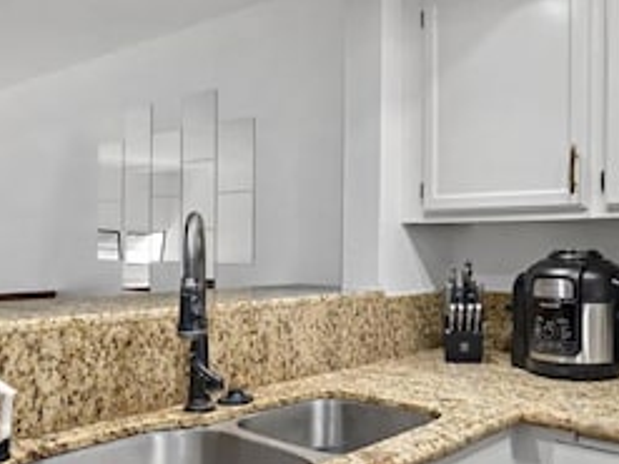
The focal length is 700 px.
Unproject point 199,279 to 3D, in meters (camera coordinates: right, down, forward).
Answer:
(-0.22, 0.10, 1.57)

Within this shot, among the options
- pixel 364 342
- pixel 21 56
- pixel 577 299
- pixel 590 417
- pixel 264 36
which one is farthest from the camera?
pixel 21 56

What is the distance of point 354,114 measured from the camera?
2.35 m

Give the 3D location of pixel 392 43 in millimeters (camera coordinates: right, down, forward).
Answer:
(290, -620, 2311)

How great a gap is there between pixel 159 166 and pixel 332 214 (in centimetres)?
123

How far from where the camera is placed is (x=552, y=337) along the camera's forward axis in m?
1.82

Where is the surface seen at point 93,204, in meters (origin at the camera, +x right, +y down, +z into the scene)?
(-1.13, -0.15, 4.15)

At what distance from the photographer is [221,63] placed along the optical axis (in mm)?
3284

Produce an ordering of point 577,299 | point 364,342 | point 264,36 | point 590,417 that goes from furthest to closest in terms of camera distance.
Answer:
point 264,36 → point 364,342 → point 577,299 → point 590,417

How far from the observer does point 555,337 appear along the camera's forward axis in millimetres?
1817

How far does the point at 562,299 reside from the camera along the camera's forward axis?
179 centimetres

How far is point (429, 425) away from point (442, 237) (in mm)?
1133

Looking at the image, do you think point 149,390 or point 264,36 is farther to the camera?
point 264,36

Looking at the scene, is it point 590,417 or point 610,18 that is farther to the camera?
point 610,18

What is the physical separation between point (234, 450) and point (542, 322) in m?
0.89

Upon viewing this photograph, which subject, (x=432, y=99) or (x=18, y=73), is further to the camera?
(x=18, y=73)

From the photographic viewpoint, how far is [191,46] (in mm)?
3500

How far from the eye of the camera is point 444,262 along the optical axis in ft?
8.16

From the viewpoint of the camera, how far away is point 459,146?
2.15 metres

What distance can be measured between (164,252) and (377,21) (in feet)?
5.77

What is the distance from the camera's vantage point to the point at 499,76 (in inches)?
80.6

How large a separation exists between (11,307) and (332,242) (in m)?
1.11
